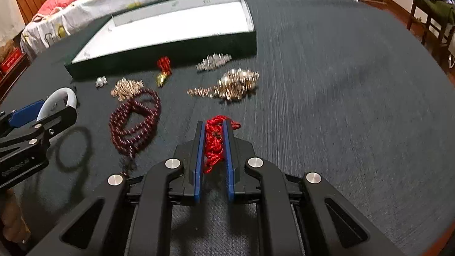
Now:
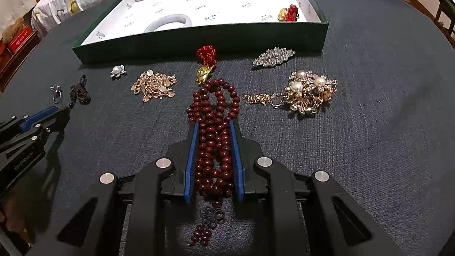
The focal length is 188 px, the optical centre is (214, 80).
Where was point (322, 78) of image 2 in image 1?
[246, 72]
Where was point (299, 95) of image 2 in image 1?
[226, 85]
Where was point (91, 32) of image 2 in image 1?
[79, 52]
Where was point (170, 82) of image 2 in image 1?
[138, 86]
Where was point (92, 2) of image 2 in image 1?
[78, 27]
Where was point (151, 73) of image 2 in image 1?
[125, 80]
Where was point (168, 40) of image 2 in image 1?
[137, 55]
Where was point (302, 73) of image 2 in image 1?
[233, 71]
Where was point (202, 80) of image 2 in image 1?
[160, 83]
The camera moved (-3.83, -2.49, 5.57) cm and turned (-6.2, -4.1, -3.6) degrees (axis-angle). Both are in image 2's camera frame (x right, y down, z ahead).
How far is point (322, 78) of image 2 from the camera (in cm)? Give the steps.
Match in image 1: (246, 72)
Lens distortion: too large to triangulate
Depth ≈ 13.1 cm
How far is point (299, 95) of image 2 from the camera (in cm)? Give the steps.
Match in image 1: (226, 85)
Lens distortion: too large to triangulate
Depth ≈ 12.9 cm
